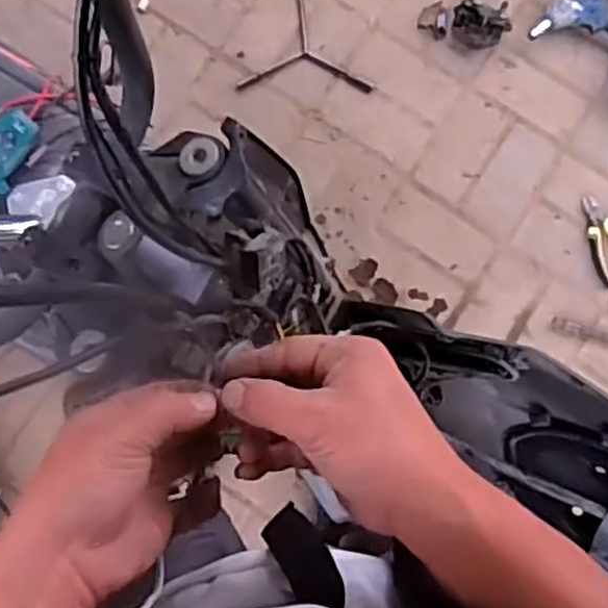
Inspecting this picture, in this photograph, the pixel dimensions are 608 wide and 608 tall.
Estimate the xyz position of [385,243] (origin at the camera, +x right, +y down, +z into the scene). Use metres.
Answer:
(0.147, -0.110, 1.442)

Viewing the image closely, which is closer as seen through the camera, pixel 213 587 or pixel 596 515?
pixel 213 587

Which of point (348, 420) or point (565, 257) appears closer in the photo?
point (348, 420)

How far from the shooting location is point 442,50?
1438mm

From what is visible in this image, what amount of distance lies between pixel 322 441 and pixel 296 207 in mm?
371

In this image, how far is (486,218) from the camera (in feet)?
4.717

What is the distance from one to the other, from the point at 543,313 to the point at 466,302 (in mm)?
145

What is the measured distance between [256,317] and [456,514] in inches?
14.06

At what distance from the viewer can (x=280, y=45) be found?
1427 millimetres

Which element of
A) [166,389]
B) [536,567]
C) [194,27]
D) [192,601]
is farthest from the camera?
[194,27]

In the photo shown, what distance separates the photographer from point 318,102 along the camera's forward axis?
142.8cm

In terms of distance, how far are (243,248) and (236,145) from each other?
92mm

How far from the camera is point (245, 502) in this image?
134.8 cm

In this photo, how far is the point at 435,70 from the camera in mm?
1434

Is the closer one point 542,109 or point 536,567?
point 536,567

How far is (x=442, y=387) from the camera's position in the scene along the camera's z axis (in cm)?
94.0

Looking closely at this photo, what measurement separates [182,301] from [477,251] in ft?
3.088

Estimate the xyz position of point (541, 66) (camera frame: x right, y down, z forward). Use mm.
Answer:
(433, -434, 1452)

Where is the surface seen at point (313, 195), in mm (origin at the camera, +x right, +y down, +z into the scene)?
(18, -197, 1437)

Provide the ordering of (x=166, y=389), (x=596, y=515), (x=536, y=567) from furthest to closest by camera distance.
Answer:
(x=596, y=515) > (x=166, y=389) > (x=536, y=567)

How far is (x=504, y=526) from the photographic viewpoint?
360 mm

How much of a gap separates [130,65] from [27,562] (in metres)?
0.316

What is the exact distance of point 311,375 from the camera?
1.366ft
